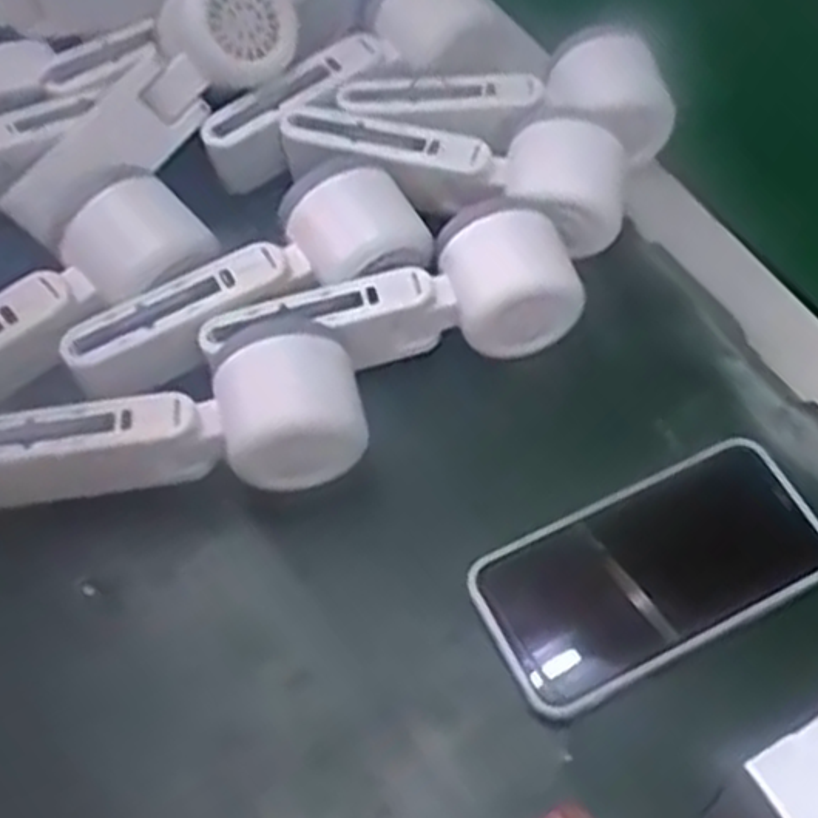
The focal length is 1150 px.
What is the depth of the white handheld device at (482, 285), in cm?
51.7
